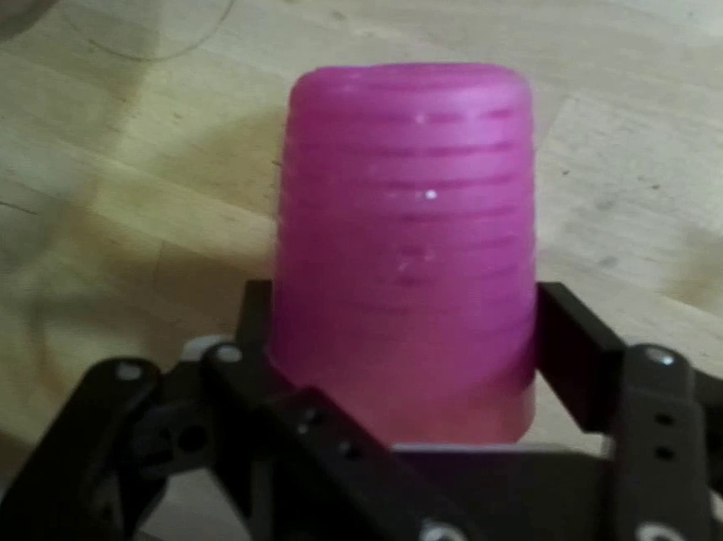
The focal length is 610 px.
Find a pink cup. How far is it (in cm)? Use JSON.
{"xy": [405, 308], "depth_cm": 13.1}
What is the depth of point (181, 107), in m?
0.197
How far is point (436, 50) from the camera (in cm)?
17.1
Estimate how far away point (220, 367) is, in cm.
11.5
